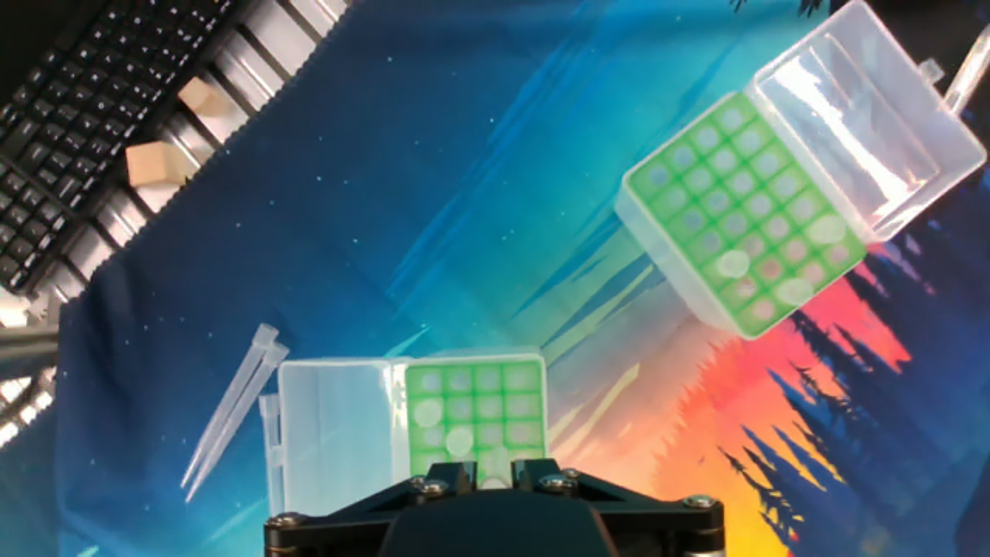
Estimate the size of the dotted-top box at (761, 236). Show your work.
Physical size ≈ 12.0 cm
Edge pixels: (681, 134), (809, 297)
Apparent size = √((809 - 681)² + (297 - 134)²) = 207 px
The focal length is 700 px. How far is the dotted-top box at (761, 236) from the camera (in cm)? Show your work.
Depth = focal length × physical size / apparent size = 700 × 12.0 / 207 = 40.6 cm
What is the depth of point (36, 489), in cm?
58.5
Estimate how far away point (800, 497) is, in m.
0.54
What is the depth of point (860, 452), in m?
0.54
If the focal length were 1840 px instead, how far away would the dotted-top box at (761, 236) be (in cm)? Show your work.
Depth = focal length × physical size / apparent size = 1840 × 12.0 / 207 = 106.7 cm
